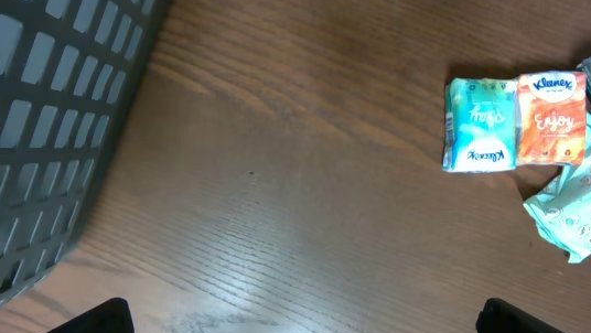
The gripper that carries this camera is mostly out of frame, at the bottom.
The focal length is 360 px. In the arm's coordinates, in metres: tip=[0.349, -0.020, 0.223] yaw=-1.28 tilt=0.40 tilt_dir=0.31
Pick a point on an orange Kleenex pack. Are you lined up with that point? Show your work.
Orange Kleenex pack: pixel (549, 89)
Spot straight below the gripper: (303, 216)
Offset right in the picture: about 0.194 m
Offset up in the picture: about 0.108 m
Picture right, in the arm's axes = (cos(yaw), sin(yaw)) = (cos(-1.28), sin(-1.28)) = (0.287, -0.958)
Picture up, in the arm's axes = (-sin(yaw), cos(yaw)) = (0.958, 0.287)
Move = offset right * picture right + offset up * picture up = 0.194 * (0.287, -0.958) + 0.108 * (0.958, 0.287) = (0.159, -0.155) m
Goal = tip + move = (0.349, -0.020) + (0.159, -0.155) = (0.508, -0.175) m
Length of the move = sqrt(0.159^2 + (-0.155)^2) = 0.222 m
Lined up (within 0.02 m)? 0.222 >= 0.02, so no
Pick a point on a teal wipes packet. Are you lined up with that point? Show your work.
Teal wipes packet: pixel (571, 210)
Spot straight below the gripper: (303, 216)
Offset right in the picture: about 0.215 m
Offset up in the picture: about 0.013 m
Picture right, in the arm's axes = (cos(yaw), sin(yaw)) = (cos(-1.28), sin(-1.28)) = (0.287, -0.958)
Picture up, in the arm's axes = (-sin(yaw), cos(yaw)) = (0.958, 0.287)
Move = offset right * picture right + offset up * picture up = 0.215 * (0.287, -0.958) + 0.013 * (0.958, 0.287) = (0.074, -0.202) m
Goal = tip + move = (0.349, -0.020) + (0.074, -0.202) = (0.423, -0.222) m
Length of the move = sqrt(0.074^2 + (-0.202)^2) = 0.215 m
Lined up (within 0.02 m)? 0.215 >= 0.02, so no
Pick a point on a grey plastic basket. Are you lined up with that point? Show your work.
Grey plastic basket: pixel (47, 51)
Spot straight below the gripper: (303, 216)
Offset right in the picture: about -0.133 m
Offset up in the picture: about 0.101 m
Picture right, in the arm's axes = (cos(yaw), sin(yaw)) = (cos(-1.28), sin(-1.28)) = (0.287, -0.958)
Picture up, in the arm's axes = (-sin(yaw), cos(yaw)) = (0.958, 0.287)
Move = offset right * picture right + offset up * picture up = -0.133 * (0.287, -0.958) + 0.101 * (0.958, 0.287) = (0.059, 0.156) m
Goal = tip + move = (0.349, -0.020) + (0.059, 0.156) = (0.408, 0.136) m
Length of the move = sqrt(0.059^2 + 0.156^2) = 0.167 m
Lined up (within 0.02 m)? 0.167 >= 0.02, so no
